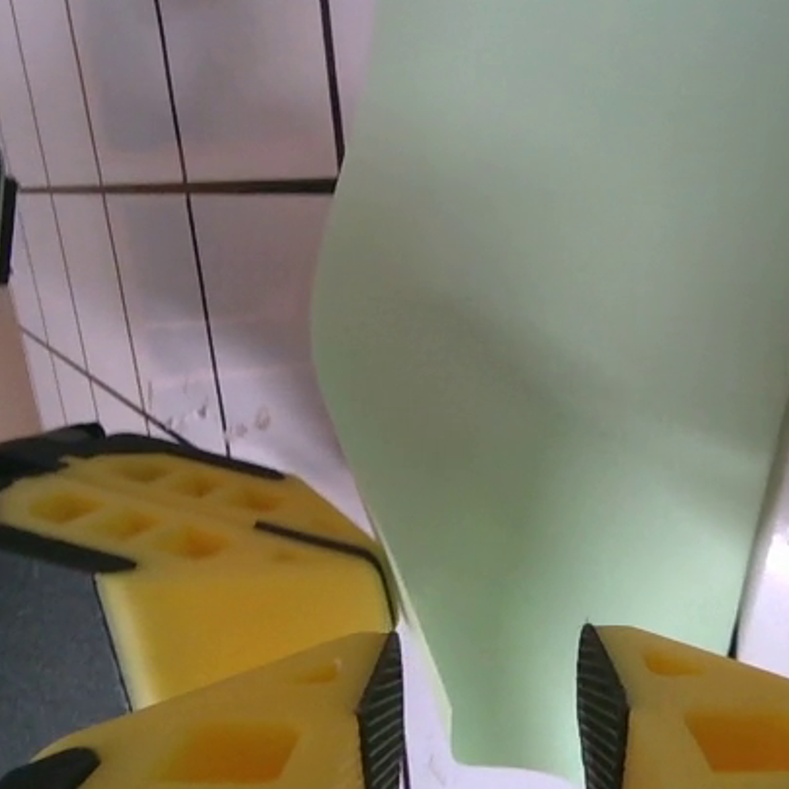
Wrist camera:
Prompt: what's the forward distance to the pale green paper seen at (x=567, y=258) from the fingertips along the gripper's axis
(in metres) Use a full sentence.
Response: The forward distance from the fingertips along the gripper's axis to the pale green paper seen at (x=567, y=258) is 0.052 metres.

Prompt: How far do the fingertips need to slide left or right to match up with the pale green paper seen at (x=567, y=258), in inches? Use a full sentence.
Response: The lateral move that lines the hand up with the pale green paper seen at (x=567, y=258) is 0.5 inches to the right.

